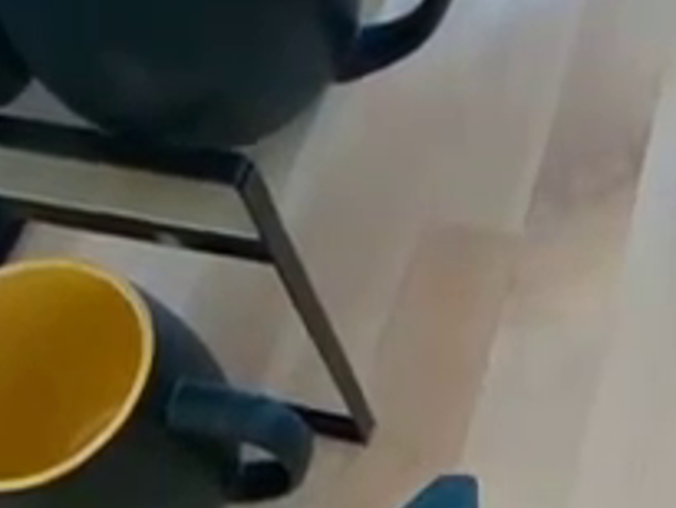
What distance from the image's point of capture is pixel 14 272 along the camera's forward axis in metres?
0.388

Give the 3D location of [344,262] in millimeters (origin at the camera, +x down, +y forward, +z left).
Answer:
(4, 494, -5)

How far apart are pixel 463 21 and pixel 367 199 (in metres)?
0.119

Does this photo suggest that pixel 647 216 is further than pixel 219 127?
Yes

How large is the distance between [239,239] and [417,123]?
9.02 inches

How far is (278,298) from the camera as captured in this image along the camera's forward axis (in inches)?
19.39

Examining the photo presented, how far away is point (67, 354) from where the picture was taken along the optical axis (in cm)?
41.0

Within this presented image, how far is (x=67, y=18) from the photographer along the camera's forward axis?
27.9cm

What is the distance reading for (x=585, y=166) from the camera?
1.623 ft

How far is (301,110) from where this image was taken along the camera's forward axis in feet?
1.090

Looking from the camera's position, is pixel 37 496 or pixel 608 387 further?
pixel 608 387

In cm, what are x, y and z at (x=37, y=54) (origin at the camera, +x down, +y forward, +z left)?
(-5.2, 29.8, 7.8)

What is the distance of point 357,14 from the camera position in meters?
0.323

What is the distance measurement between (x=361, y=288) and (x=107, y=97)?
20.8 centimetres

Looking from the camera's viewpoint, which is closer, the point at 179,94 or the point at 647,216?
the point at 179,94

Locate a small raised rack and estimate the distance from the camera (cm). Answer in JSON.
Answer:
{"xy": [41, 196], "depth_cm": 34.4}

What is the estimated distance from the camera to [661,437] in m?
0.415

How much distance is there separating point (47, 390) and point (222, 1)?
19.5 cm
